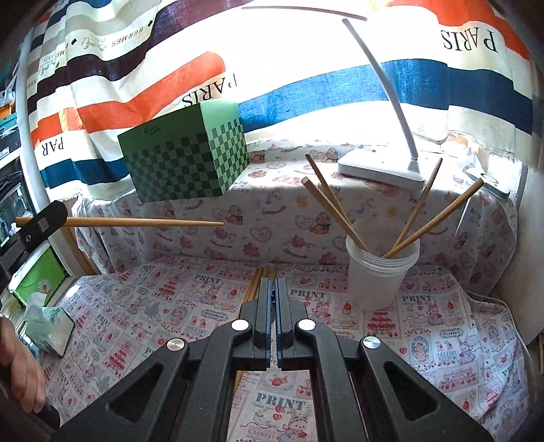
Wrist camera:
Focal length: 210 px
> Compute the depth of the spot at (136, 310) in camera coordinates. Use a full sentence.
From where the picture was taken, the spot at (136, 310) is about 29.3 centimeters away.
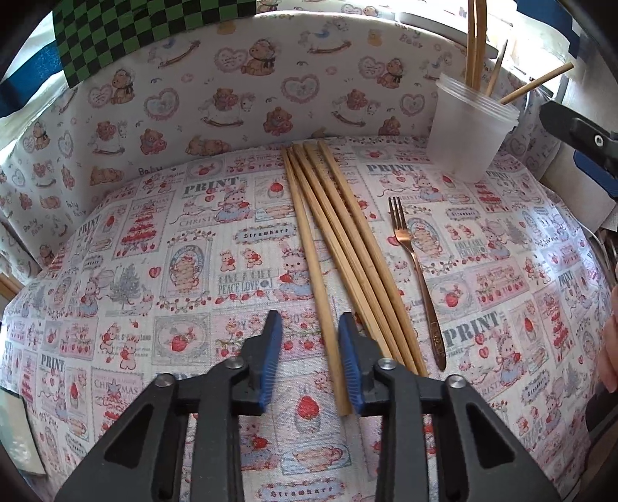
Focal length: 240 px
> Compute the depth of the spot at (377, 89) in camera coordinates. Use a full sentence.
From where the picture was taken, the spot at (377, 89) is about 19.4 centimeters away.
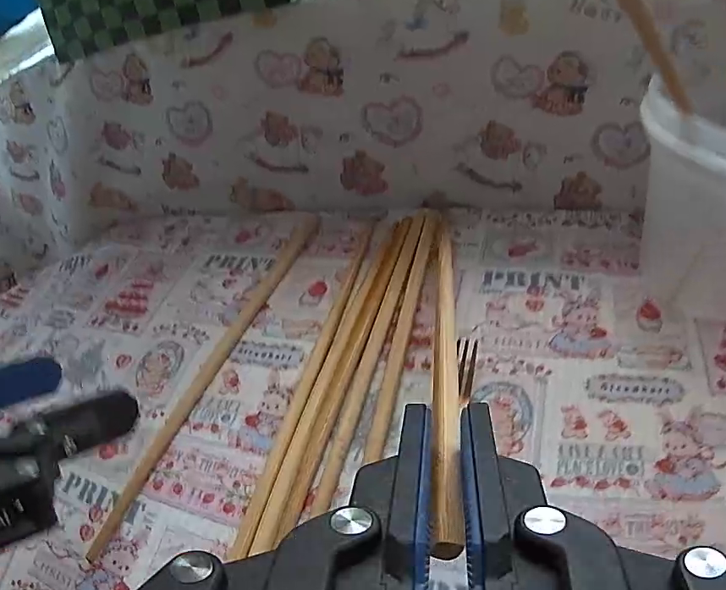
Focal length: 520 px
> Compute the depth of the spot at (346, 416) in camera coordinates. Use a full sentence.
From where the picture was taken, the spot at (346, 416) is about 21.4 centimeters away.
